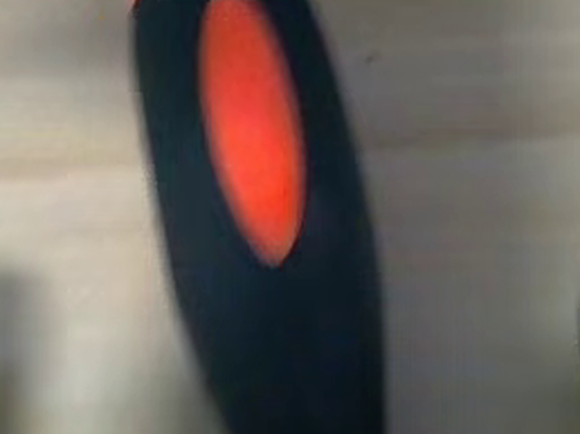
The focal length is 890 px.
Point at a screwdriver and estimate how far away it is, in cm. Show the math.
Pixel: (268, 318)
Endpoints: (205, 382), (381, 345)
Apparent span = sqrt((381 - 205)^2 + (382 - 345)^2) = 180 px
True span ≈ 2.0 cm
Depth = focal length * true span / apparent span = 890 * 2.0 / 180 = 9.9 cm
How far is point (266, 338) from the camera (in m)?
0.095
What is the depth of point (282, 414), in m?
0.094
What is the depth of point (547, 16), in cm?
12.7
